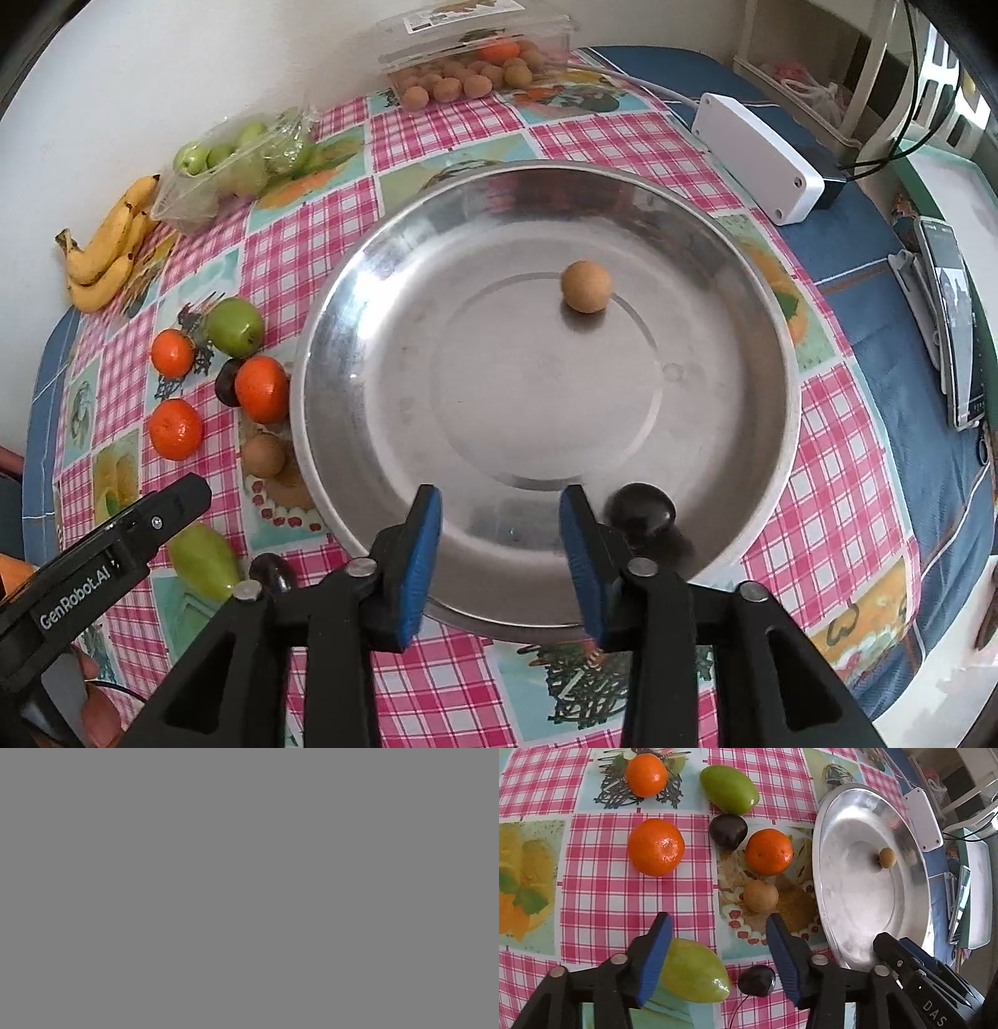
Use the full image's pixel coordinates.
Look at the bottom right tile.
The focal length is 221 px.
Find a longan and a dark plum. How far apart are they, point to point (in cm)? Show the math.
Longan: at (760, 896), depth ~ 15.6 cm
Dark plum: at (728, 831), depth ~ 16.8 cm
Difference across the image ~ 5.3 cm
Depth difference = 16.8 - 15.6 = 1.2 cm
Total distance = sqrt(difference across the image**2 + depth difference**2) = sqrt(5.3**2 + 1.2**2) = 5.4 cm
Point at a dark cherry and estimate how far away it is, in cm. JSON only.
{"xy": [757, 980], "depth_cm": 13.9}
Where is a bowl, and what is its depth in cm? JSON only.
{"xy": [832, 857], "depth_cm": 21.0}
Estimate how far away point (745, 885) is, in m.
0.18
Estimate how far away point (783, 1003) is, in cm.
15.5
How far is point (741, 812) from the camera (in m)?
0.18
